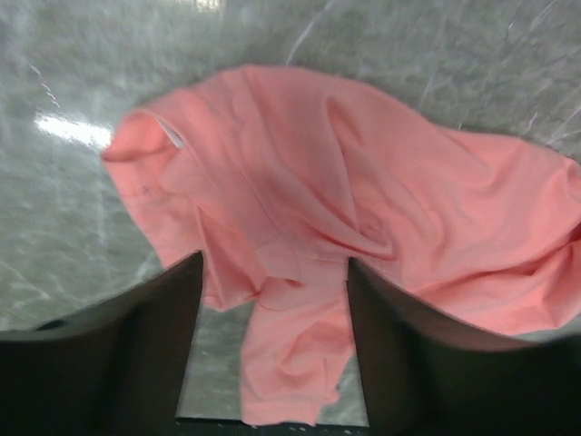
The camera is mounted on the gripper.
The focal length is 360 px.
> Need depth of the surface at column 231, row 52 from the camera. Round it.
20 centimeters
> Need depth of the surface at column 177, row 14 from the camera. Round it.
19 centimeters
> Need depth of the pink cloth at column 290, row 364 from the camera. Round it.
29 centimeters
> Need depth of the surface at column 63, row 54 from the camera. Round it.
18 centimeters
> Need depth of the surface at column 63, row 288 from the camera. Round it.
24 centimeters
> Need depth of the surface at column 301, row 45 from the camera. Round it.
20 centimeters
